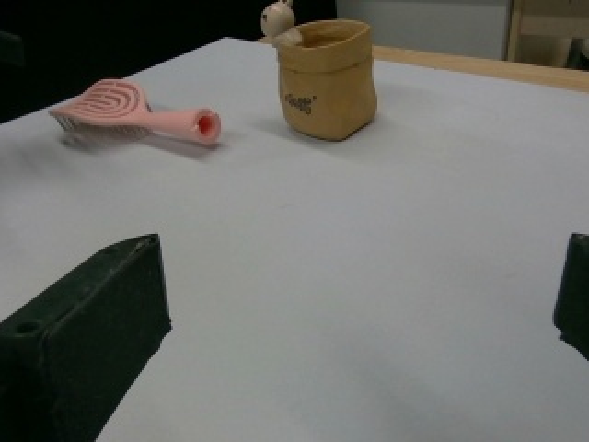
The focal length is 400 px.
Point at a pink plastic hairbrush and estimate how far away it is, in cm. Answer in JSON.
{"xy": [111, 107], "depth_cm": 40.3}
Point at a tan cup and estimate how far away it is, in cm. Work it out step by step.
Position in the image: (324, 78)
Edge pixels: (281, 83), (373, 77)
Apparent span = sqrt((373 - 281)^2 + (83 - 77)^2) = 92 px
Real span: about 7.4 cm
Depth = focal length * real span / apparent span = 400 * 7.4 / 92 = 32.2 cm
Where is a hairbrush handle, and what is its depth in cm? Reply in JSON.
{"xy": [192, 124], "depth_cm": 34.1}
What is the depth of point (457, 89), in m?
0.375
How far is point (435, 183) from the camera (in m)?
0.269
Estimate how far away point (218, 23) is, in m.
1.459
